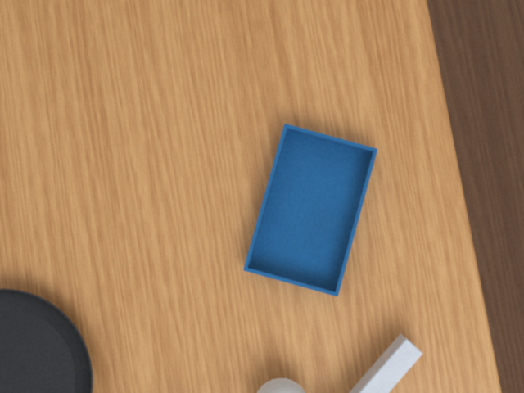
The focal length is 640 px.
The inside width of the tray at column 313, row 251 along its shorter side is 71 millimetres.
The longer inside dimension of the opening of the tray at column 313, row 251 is 115 millimetres.
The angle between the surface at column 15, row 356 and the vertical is 90°.
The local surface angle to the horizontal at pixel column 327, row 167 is 0°.
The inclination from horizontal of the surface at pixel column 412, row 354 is 0°.
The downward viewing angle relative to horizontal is 84°.
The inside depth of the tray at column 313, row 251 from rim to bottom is 16 millimetres.
